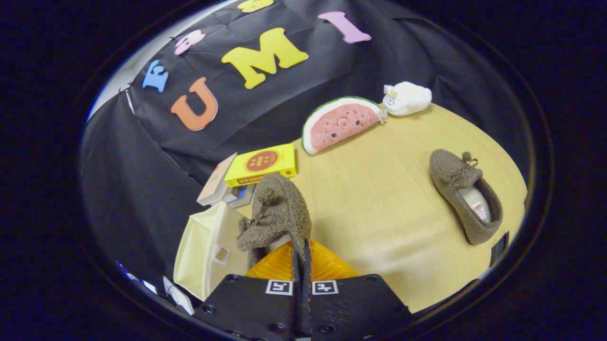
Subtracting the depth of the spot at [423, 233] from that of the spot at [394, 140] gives 22.3 cm.
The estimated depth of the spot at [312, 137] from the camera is 49.9 cm.
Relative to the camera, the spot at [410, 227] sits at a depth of 21.5 cm.
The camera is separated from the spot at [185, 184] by 79.9 cm.
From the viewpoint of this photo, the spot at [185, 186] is 79.4 cm away.
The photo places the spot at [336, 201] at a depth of 35.8 cm.
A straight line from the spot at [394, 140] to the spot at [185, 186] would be 120.3 cm long.
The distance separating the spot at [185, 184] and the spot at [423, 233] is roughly 121.6 cm.
